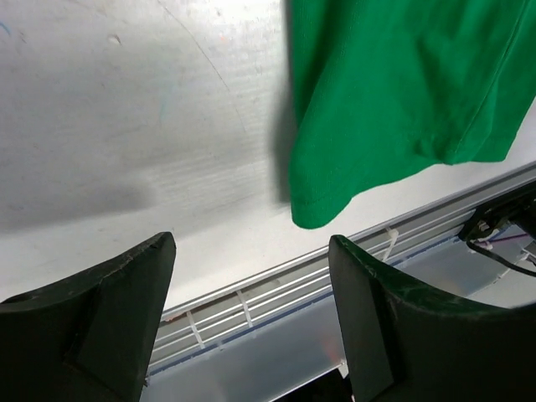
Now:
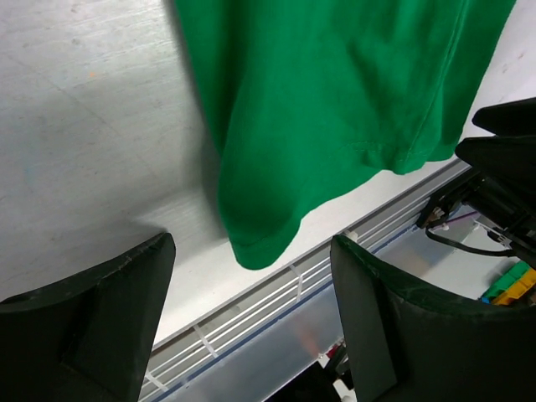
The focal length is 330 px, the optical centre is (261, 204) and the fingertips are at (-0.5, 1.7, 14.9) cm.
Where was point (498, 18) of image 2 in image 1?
out of view
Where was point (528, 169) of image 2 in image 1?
out of view
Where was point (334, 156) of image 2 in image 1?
[390, 140]
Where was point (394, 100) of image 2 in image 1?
[451, 91]
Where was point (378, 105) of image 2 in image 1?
[436, 94]
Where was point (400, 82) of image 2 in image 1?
[458, 75]
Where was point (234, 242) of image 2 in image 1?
[295, 201]
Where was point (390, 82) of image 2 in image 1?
[449, 75]
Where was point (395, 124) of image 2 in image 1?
[450, 114]
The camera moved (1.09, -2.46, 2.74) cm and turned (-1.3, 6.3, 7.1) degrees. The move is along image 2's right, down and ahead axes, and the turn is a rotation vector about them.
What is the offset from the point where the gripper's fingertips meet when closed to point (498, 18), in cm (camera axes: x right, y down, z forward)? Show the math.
In image 1: out of view, so can't triangulate
Depth by eye ≈ 16.9 cm
Right of the camera ≈ 12.3 cm
Down from the camera ≈ -9.7 cm
From the fingertips = (right, down, depth) - fingertips = (12.3, -9.7, 16.9) - (-0.5, 1.7, 14.9) = (12.8, -11.4, 2.0) cm
Would the fingertips close on that exact spot? no
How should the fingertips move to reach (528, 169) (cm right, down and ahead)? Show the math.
In image 1: out of view, so can't triangulate
Depth by eye ≈ 18.4 cm
Right of the camera ≈ 15.1 cm
Down from the camera ≈ -2.0 cm
From the fingertips = (right, down, depth) - fingertips = (15.1, -2.0, 18.4) - (-0.5, 1.7, 14.9) = (15.6, -3.7, 3.5) cm
Would the fingertips close on that exact spot? no
